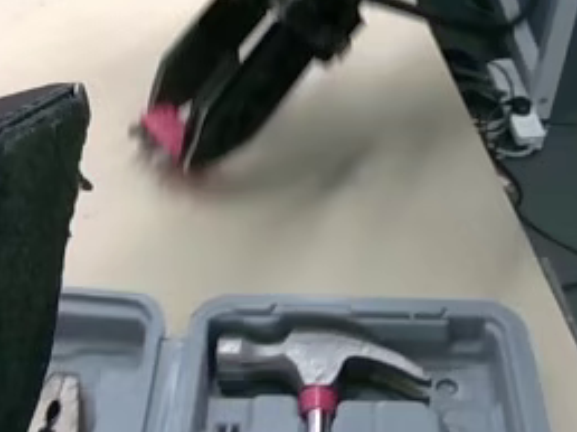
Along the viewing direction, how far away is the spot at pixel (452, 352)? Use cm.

Roughly 32.3 centimeters.

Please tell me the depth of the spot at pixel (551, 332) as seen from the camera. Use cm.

Roughly 34.9 centimeters.

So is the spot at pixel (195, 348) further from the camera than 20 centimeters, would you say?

Yes.

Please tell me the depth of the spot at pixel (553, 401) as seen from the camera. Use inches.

Roughly 12.6 inches.

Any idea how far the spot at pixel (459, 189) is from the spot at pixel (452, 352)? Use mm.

Roughly 117 millimeters.

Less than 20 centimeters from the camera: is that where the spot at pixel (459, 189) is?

No.

